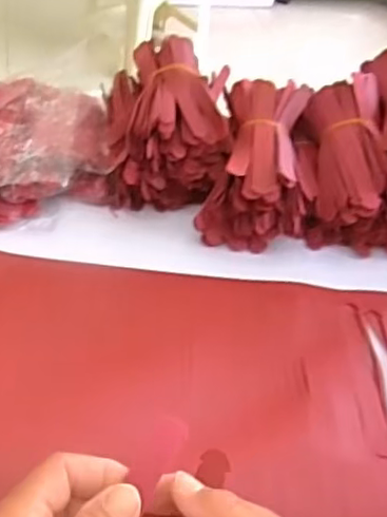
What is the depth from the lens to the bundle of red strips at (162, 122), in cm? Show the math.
Edge pixels: (171, 35), (171, 210)
Physical span across the line of sight ≈ 17.6 cm
Apparent span = 210 - 35 = 175 px
Focal length ≈ 660 px
Distance from the camera = focal length * physical span / apparent span = 660 * 17.6 / 175 = 66.4 cm
